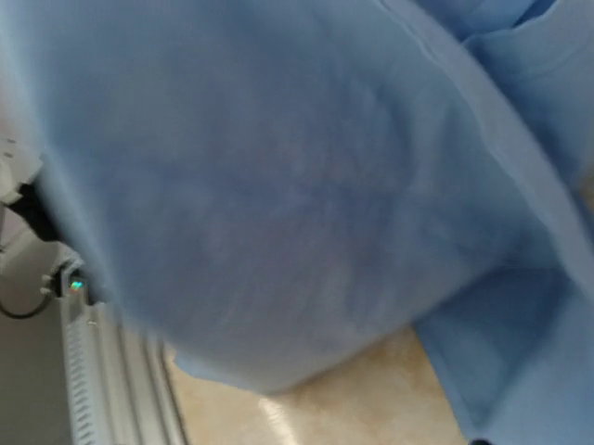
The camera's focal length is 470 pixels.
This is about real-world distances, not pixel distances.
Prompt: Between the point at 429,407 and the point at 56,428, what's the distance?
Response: ~401 mm

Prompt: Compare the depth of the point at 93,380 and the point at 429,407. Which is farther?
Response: the point at 93,380

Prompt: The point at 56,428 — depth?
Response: ~466 mm

